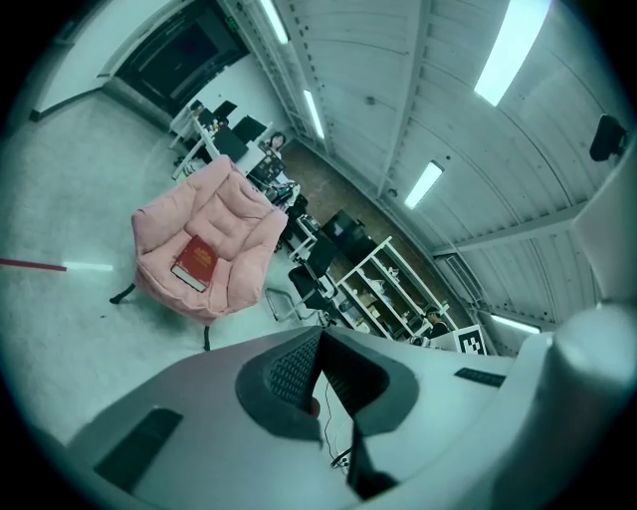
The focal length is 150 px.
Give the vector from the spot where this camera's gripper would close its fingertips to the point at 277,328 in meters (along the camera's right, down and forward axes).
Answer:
(-0.422, 0.674, 1.200)

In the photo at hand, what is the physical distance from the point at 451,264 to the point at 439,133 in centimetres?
225.5

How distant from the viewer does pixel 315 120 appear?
241.8 cm

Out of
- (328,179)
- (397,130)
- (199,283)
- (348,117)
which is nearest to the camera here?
(199,283)

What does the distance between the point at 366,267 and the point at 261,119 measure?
174.65 inches

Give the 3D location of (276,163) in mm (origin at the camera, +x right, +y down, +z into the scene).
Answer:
(-415, -819, 1253)

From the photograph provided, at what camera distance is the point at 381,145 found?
215.5cm

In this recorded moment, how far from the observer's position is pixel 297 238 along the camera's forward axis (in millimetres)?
3237

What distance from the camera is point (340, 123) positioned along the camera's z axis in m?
2.447

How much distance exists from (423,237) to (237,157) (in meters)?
3.658

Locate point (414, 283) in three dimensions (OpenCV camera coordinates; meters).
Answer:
(1.976, 0.667, 2.841)

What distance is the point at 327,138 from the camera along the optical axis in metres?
3.147

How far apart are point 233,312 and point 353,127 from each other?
3.252 m

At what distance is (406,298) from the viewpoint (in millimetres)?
2578

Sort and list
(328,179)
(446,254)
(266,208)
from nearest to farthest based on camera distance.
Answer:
1. (266,208)
2. (446,254)
3. (328,179)

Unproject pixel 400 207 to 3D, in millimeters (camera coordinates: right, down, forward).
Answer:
(1820, -1009, 3129)

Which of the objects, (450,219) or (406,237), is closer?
(450,219)

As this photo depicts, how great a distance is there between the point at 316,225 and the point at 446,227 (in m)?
2.606

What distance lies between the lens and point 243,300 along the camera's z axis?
55.7 cm

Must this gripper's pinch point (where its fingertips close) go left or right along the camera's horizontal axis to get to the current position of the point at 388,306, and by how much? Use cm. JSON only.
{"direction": "right", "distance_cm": 127.1}

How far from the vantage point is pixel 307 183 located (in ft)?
12.217

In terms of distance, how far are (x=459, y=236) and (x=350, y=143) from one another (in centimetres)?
279.7

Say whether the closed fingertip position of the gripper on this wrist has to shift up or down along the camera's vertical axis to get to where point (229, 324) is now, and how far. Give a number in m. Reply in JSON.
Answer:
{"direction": "down", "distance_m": 0.461}

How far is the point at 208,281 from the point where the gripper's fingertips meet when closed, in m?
0.648

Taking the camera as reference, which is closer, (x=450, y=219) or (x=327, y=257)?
(x=327, y=257)

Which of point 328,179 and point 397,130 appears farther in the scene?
point 328,179

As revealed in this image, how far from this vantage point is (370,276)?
2957 mm
